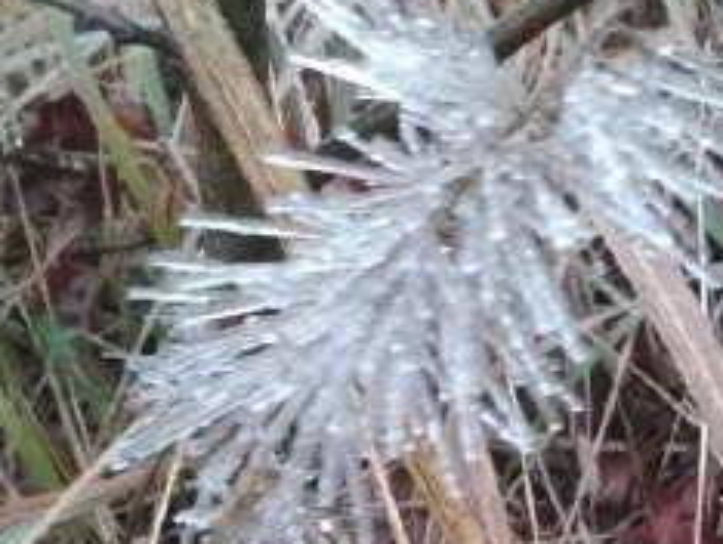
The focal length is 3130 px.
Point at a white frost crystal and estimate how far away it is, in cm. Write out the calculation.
Pixel: (424, 270)
Endpoints: (190, 511), (684, 47)
Apparent span = sqrt((684 - 190)**2 + (511 - 47)**2) = 678 px
Actual span ~ 8.4 cm
Depth = focal length * actual span / apparent span = 3130 * 8.4 / 678 = 38.8 cm
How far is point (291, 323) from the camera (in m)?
0.384
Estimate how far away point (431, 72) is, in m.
0.400
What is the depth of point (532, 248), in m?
0.383
